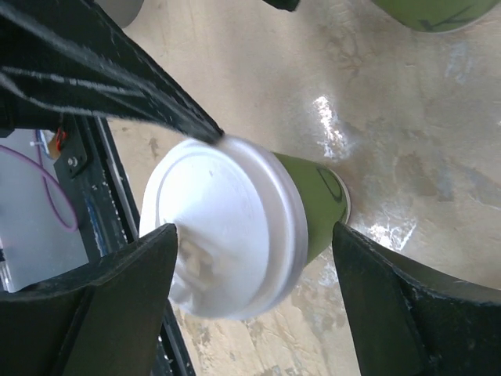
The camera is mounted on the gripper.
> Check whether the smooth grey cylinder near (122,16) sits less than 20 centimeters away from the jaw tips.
no
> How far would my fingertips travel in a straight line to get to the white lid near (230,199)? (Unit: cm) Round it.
3 centimeters
